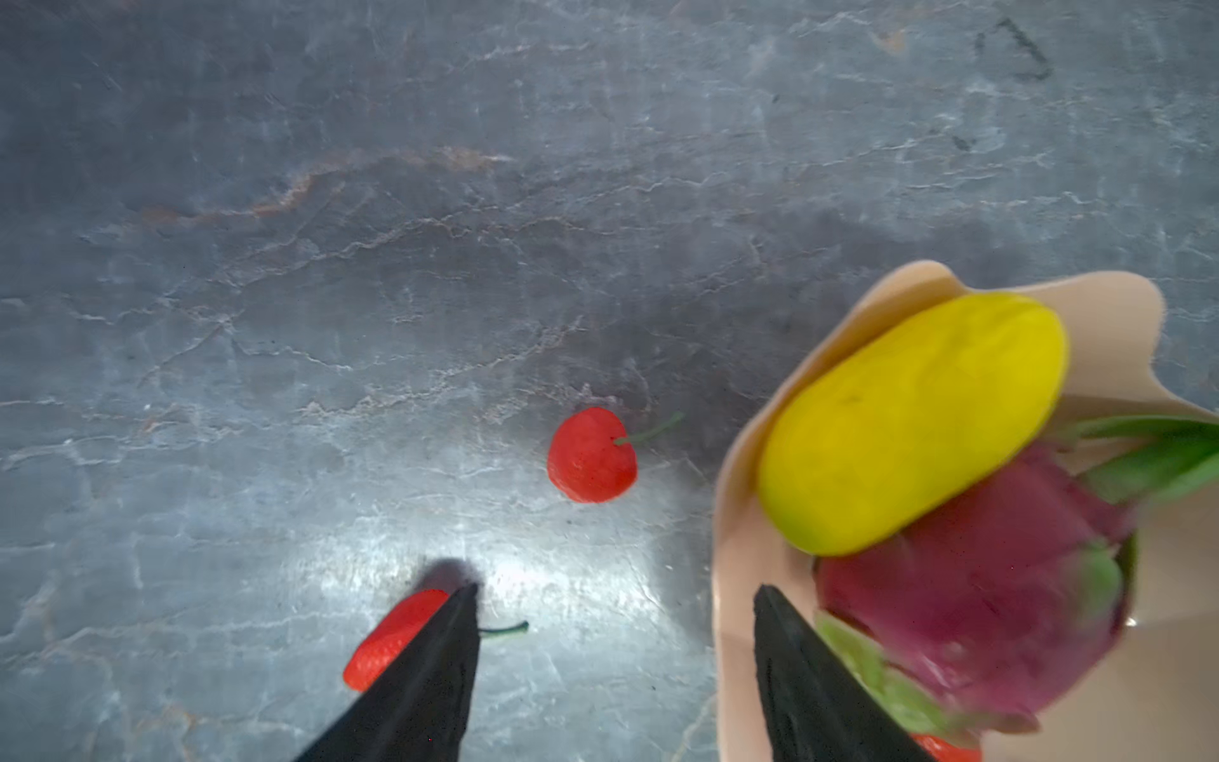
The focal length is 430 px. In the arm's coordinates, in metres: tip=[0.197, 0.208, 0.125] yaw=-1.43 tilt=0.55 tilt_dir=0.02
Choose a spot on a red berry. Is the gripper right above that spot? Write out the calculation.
Red berry: at (590, 467)
Spot straight below the gripper: (596, 510)
Offset right in the picture ≈ -0.002 m
Offset up in the picture ≈ 0.020 m
Picture right, in the arm's axes = (cos(yaw), sin(yaw)) = (cos(-1.43), sin(-1.43)) = (0.140, -0.990)
Picture up, in the arm's axes = (-sin(yaw), cos(yaw)) = (0.990, 0.140)
Move = offset right × picture right + offset up × picture up = -0.002 × (0.140, -0.990) + 0.020 × (0.990, 0.140) = (0.020, 0.005) m
Goal = tip + move = (0.197, 0.208) + (0.020, 0.005) = (0.217, 0.213) m
Distance to move = √(0.020² + 0.005²) = 0.021 m
Lined up (within 0.02 m)? 0.021 ≥ 0.02, so no
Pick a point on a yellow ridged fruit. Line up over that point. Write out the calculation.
Yellow ridged fruit: at (920, 414)
Spot straight below the gripper: (596, 510)
Offset right in the picture ≈ 0.094 m
Offset up in the picture ≈ 0.040 m
Picture right, in the arm's axes = (cos(yaw), sin(yaw)) = (cos(-1.43), sin(-1.43)) = (0.140, -0.990)
Picture up, in the arm's axes = (-sin(yaw), cos(yaw)) = (0.990, 0.140)
Move = offset right × picture right + offset up × picture up = 0.094 × (0.140, -0.990) + 0.040 × (0.990, 0.140) = (0.053, -0.087) m
Goal = tip + move = (0.197, 0.208) + (0.053, -0.087) = (0.250, 0.121) m
Distance to move = √(0.053² + (-0.087)²) = 0.102 m
Lined up to begin with (within 0.02 m)? 0.102 ≥ 0.02, so no
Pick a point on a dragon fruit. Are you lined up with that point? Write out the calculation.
Dragon fruit: at (971, 614)
Spot straight below the gripper: (596, 510)
Offset right in the picture ≈ 0.115 m
Offset up in the picture ≈ -0.019 m
Picture right, in the arm's axes = (cos(yaw), sin(yaw)) = (cos(-1.43), sin(-1.43)) = (0.140, -0.990)
Picture up, in the arm's axes = (-sin(yaw), cos(yaw)) = (0.990, 0.140)
Move = offset right × picture right + offset up × picture up = 0.115 × (0.140, -0.990) + (-0.019) × (0.990, 0.140) = (-0.003, -0.117) m
Goal = tip + move = (0.197, 0.208) + (-0.003, -0.117) = (0.194, 0.091) m
Distance to move = √((-0.003)² + (-0.117)²) = 0.117 m
Lined up (within 0.02 m)? 0.117 ≥ 0.02, so no
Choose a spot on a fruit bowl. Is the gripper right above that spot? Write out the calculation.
Fruit bowl: at (1119, 313)
Spot straight below the gripper: (596, 510)
Offset right in the picture ≈ 0.205 m
Offset up in the picture ≈ 0.076 m
Picture right, in the arm's axes = (cos(yaw), sin(yaw)) = (cos(-1.43), sin(-1.43)) = (0.140, -0.990)
Picture up, in the arm's axes = (-sin(yaw), cos(yaw)) = (0.990, 0.140)
Move = offset right × picture right + offset up × picture up = 0.205 × (0.140, -0.990) + 0.076 × (0.990, 0.140) = (0.104, -0.192) m
Goal = tip + move = (0.197, 0.208) + (0.104, -0.192) = (0.301, 0.016) m
Distance to move = √(0.104² + (-0.192)²) = 0.218 m
Lined up (within 0.02 m)? 0.218 ≥ 0.02, so no
